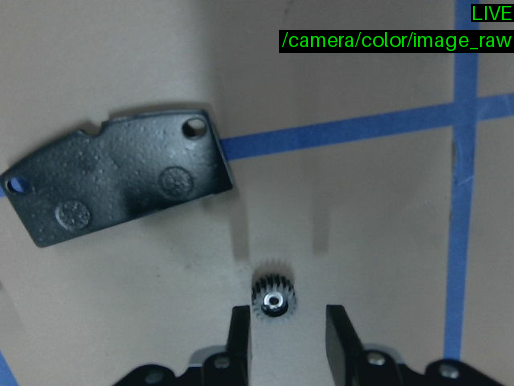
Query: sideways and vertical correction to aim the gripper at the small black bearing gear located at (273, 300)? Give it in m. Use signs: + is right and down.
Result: -0.005, -0.002
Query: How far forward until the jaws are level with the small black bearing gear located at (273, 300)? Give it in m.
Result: 0.026
